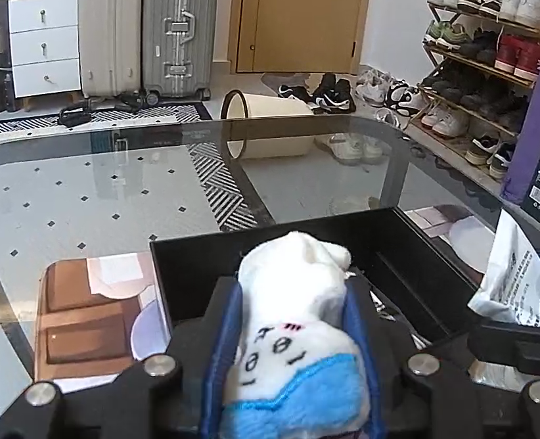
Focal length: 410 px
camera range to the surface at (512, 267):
16.1 centimeters
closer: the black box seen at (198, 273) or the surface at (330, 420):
the surface at (330, 420)
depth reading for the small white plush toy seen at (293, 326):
9.7 centimeters
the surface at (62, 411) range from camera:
7.1 centimeters
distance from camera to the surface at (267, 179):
48.2 centimeters
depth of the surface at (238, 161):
51.3 centimeters
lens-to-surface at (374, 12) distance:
235.3 centimeters
